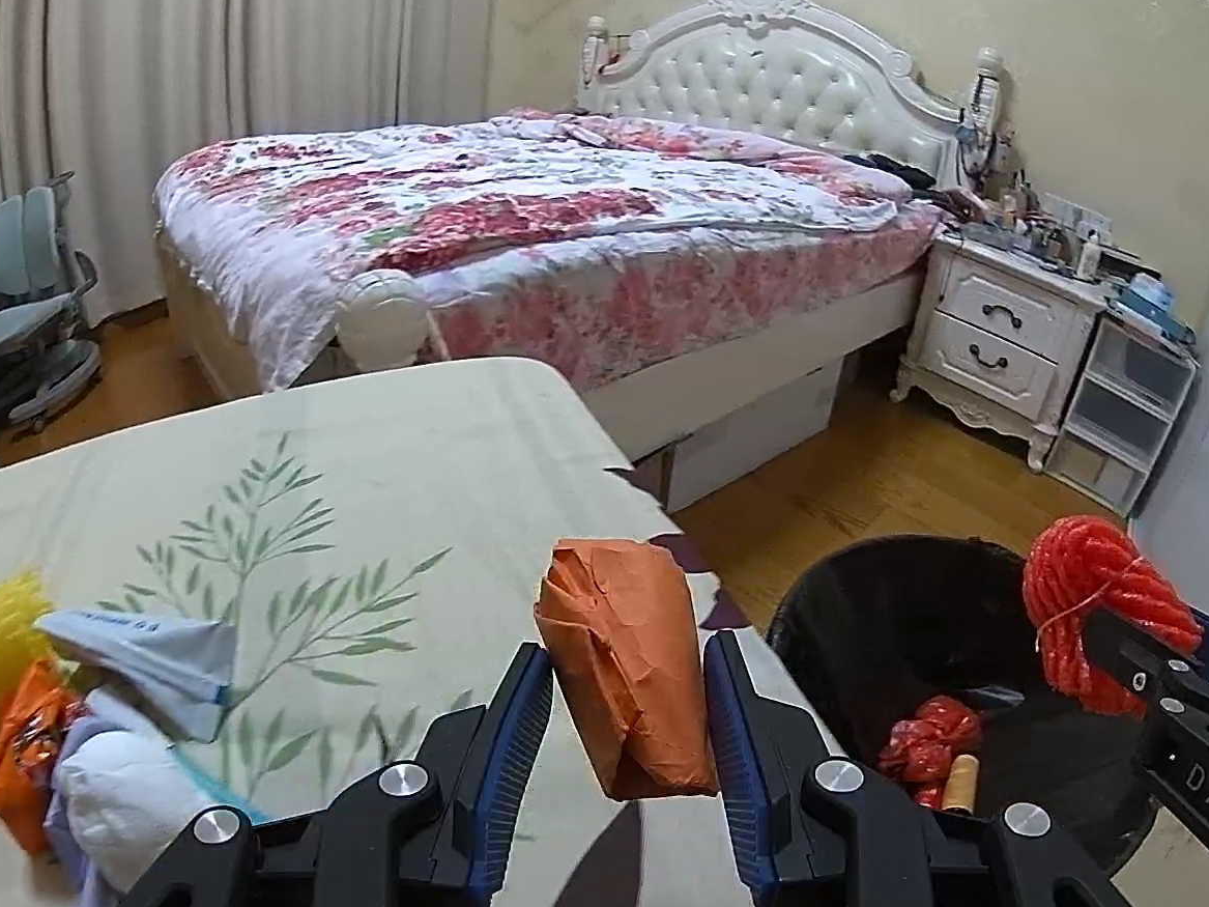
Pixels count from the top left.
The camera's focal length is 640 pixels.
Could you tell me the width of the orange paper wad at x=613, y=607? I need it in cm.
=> About 2.6cm.
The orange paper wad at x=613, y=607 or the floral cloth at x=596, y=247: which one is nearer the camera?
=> The orange paper wad.
